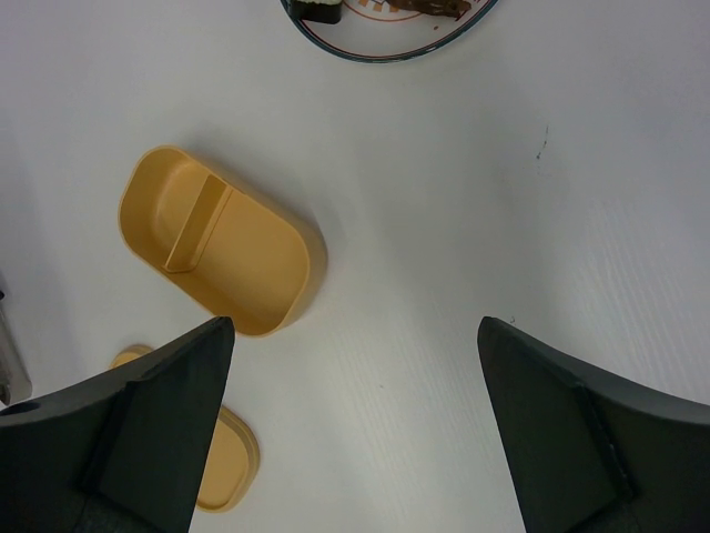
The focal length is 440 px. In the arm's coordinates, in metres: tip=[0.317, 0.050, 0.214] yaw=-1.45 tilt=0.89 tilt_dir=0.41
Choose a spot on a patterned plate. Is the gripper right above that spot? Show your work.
Patterned plate: at (375, 32)
Spot straight below the gripper: (442, 288)
Offset right in the picture: about -0.049 m
Offset up in the picture: about 0.201 m
Picture right, in the arm's axes = (cos(yaw), sin(yaw)) = (cos(-1.45), sin(-1.45)) = (0.121, -0.993)
Picture up, in the arm's axes = (-sin(yaw), cos(yaw)) = (0.993, 0.121)
Move = offset right * picture right + offset up * picture up = -0.049 * (0.121, -0.993) + 0.201 * (0.993, 0.121) = (0.194, 0.073) m
Goal = tip + move = (0.317, 0.050) + (0.194, 0.073) = (0.511, 0.123) m
Distance to move = sqrt(0.194^2 + 0.073^2) = 0.207 m
Lined up (within 0.02 m)? 0.207 >= 0.02, so no
